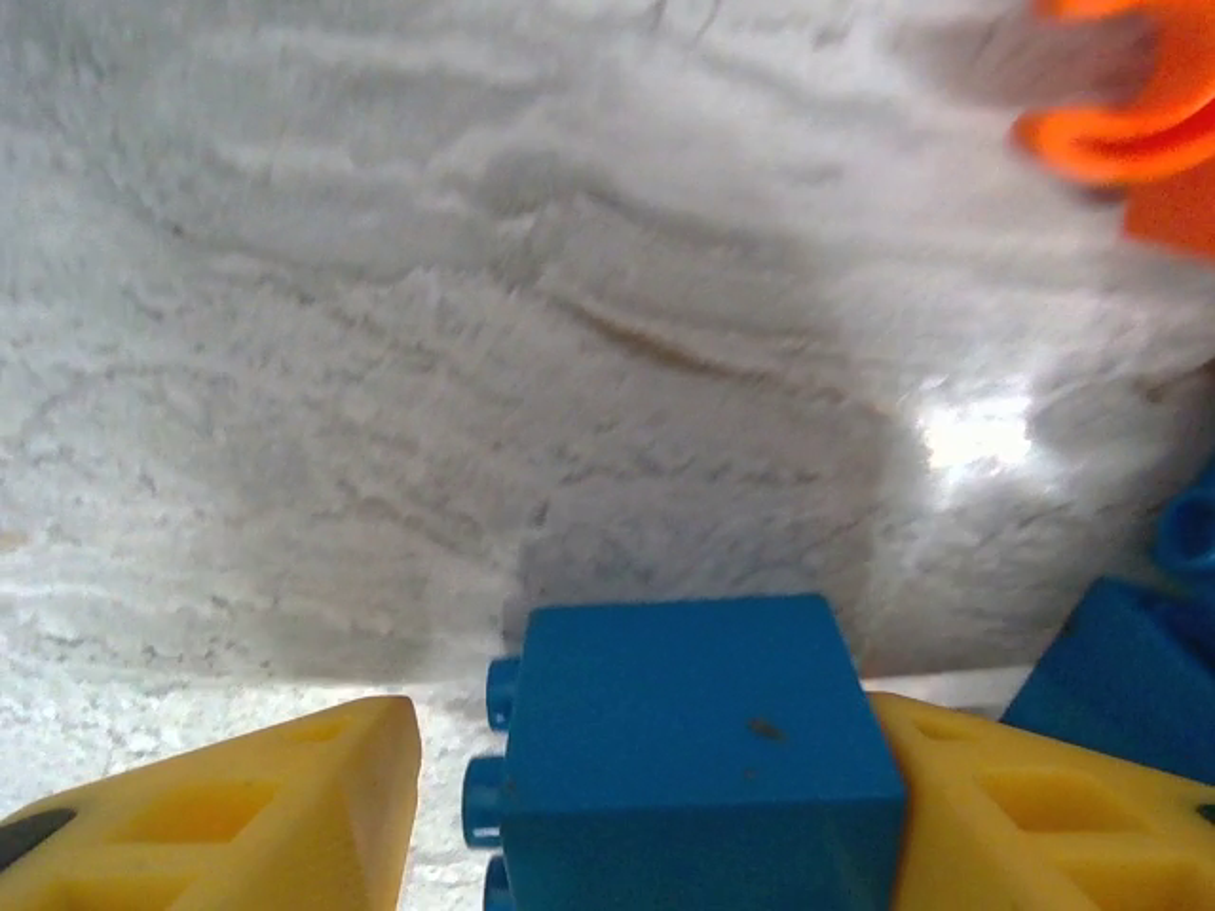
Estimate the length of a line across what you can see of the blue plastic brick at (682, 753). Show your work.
Real span ≈ 3.7 cm
Edges: (507, 753), (889, 753)
Apparent span = 889 − 507 = 382 px
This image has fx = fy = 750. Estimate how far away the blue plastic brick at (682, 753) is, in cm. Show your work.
Distance = focal length × real span ÷ apparent span = 750 × 3.7 ÷ 382 = 7.3 cm
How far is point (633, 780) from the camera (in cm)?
6.9
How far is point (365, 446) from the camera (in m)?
0.09
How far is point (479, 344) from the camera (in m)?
0.08
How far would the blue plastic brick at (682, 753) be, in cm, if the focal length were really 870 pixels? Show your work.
Distance = focal length × real span ÷ apparent span = 870 × 3.7 ÷ 382 = 8.4 cm
